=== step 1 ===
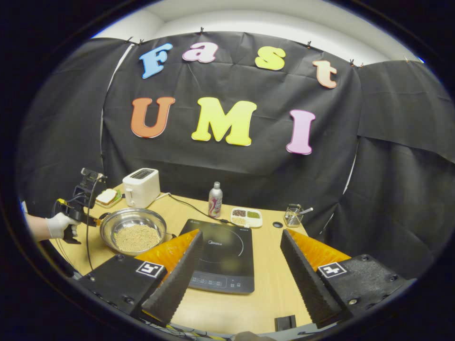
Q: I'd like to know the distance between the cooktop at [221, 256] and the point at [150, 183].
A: Around 53.2 cm
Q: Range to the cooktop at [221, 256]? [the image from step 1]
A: Around 41.0 cm
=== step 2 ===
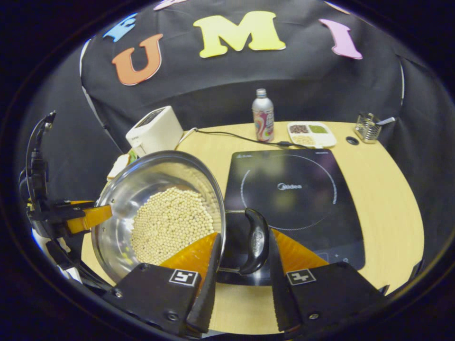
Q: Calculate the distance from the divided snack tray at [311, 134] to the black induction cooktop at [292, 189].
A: Around 29.1 cm
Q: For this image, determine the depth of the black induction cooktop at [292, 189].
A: Around 28.7 cm
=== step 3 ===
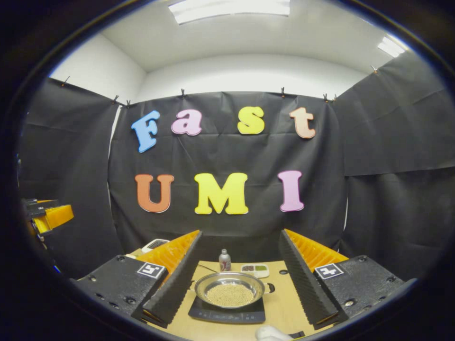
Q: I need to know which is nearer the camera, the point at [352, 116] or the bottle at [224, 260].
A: The bottle at [224, 260]
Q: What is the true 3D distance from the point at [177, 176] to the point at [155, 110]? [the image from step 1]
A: Around 50.8 cm
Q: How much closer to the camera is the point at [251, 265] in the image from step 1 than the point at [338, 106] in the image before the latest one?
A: 14.5 cm
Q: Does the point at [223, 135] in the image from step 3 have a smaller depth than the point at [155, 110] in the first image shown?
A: No
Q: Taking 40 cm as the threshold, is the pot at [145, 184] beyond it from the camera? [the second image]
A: No
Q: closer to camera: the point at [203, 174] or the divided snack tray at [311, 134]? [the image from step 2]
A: The point at [203, 174]
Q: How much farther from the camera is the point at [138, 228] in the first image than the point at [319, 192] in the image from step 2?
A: 21.0 cm
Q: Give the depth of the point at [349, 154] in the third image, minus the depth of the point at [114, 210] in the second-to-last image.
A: 61.3 cm
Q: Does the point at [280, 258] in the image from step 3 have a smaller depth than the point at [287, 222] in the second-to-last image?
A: No
